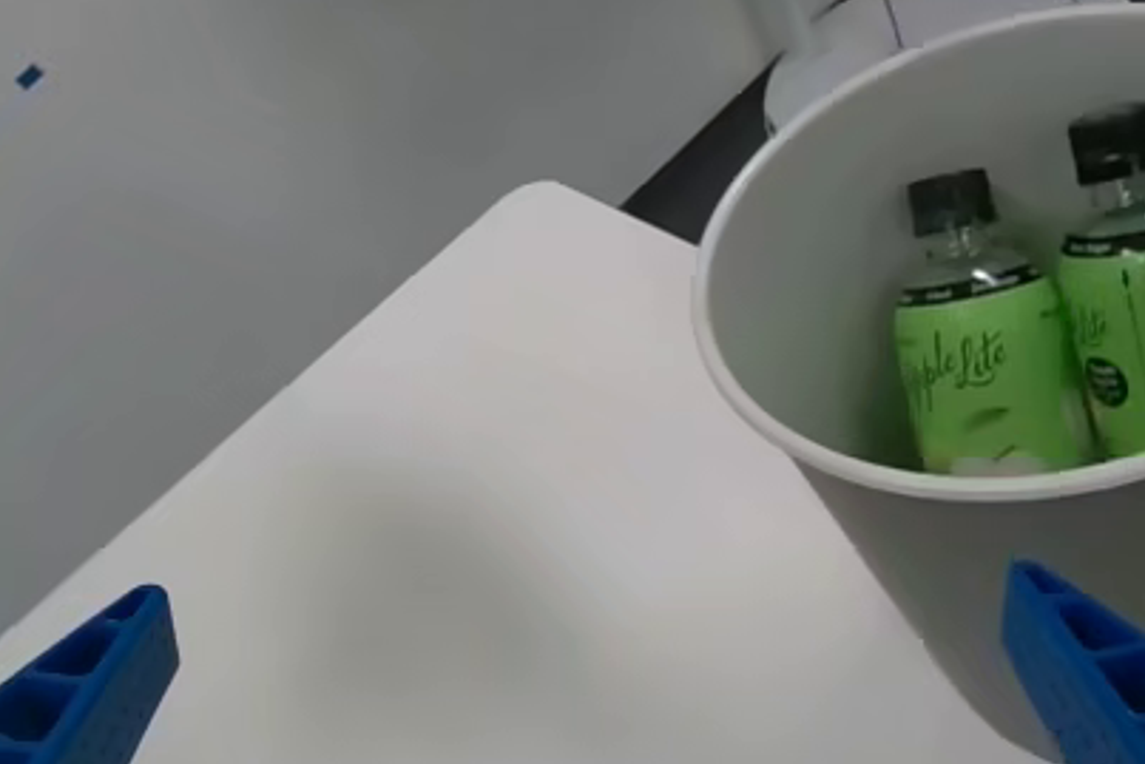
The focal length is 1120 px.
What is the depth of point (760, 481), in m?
0.602
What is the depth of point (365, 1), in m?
1.685
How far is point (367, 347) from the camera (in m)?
0.855
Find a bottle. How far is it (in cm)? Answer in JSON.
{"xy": [987, 362], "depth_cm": 40.4}
